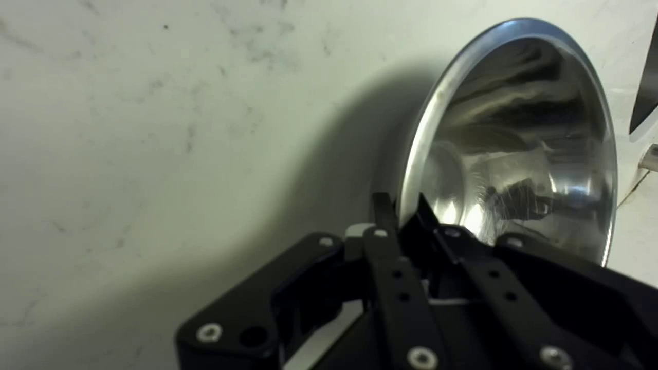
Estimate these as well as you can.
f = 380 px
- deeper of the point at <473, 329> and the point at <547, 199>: the point at <547, 199>
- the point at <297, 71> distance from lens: 0.176m
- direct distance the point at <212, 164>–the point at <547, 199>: 0.205m
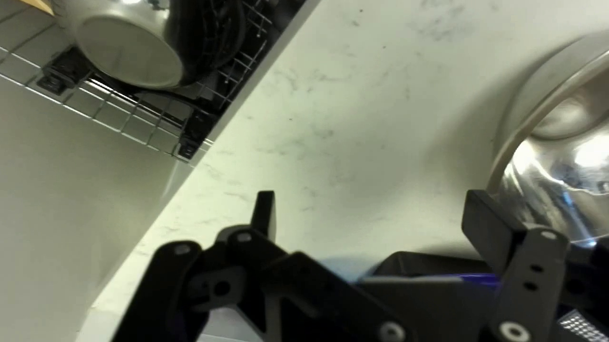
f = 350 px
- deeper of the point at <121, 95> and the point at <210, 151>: the point at <121, 95>
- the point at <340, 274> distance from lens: 0.431m
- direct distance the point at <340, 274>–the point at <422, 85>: 0.260m
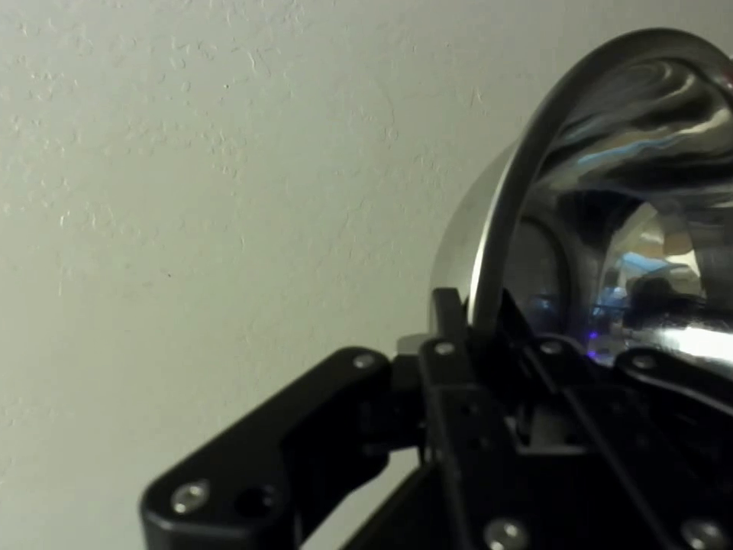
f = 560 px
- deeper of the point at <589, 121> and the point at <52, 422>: the point at <52, 422>
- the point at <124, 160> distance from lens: 0.433m
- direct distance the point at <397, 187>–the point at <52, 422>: 0.325m
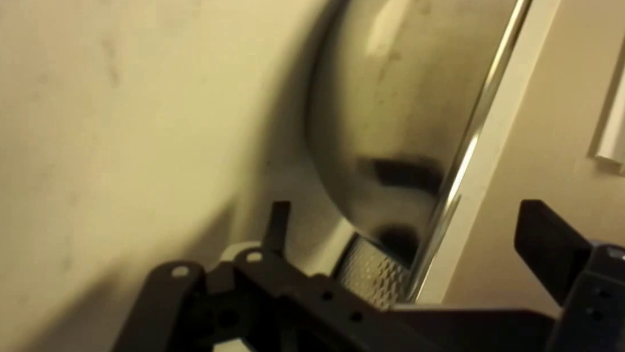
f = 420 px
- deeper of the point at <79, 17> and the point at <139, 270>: the point at <139, 270>
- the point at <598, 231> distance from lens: 0.555m
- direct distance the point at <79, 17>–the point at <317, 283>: 0.075m
